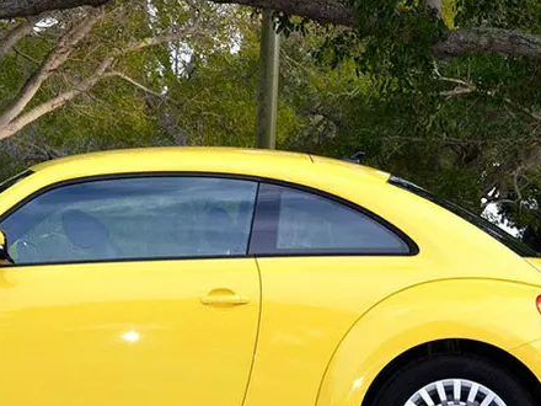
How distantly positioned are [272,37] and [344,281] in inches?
431

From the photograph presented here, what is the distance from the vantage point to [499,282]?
7.94m

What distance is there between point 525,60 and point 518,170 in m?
28.8

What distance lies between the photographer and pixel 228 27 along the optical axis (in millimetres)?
35682

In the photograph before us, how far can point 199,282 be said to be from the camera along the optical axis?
7.75m

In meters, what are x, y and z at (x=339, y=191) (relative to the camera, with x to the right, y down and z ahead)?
(0.32, -0.05, 8.07)

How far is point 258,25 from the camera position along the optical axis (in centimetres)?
3551

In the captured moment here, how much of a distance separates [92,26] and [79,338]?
27.3m

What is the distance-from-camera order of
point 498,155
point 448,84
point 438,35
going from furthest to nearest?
1. point 498,155
2. point 448,84
3. point 438,35

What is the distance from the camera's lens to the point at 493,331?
779 cm

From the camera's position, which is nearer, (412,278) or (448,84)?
(412,278)

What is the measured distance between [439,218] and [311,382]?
101 cm

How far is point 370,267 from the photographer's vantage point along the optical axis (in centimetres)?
792

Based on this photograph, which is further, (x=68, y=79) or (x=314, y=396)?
(x=68, y=79)

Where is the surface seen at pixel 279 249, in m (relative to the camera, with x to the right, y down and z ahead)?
(0.04, 0.21, 7.90)

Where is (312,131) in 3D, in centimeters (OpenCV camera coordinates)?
(124, -211, 5084)

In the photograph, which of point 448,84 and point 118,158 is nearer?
point 118,158

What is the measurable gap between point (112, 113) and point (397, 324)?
31653 millimetres

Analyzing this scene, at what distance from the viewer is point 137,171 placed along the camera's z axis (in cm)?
802

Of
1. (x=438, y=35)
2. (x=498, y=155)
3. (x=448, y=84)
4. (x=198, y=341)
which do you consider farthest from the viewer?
(x=498, y=155)

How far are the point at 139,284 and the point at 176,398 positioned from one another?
0.53m

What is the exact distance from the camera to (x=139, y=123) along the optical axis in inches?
1532

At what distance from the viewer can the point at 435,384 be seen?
774 cm
